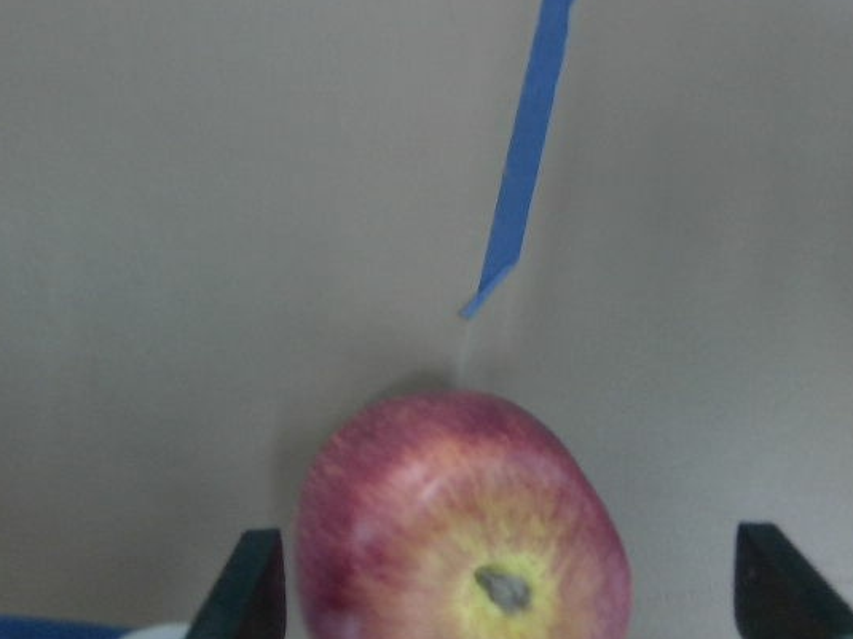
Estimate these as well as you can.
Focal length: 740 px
Gripper needs to face the apple seen at x=459, y=531. What's the shift across and up/down? (Unit: centimetres)
left: 1.0 cm and up: 1.0 cm
Estimate depth: the apple seen at x=459, y=531.
a. 7.6 cm
b. 27.5 cm
c. 14.4 cm
c
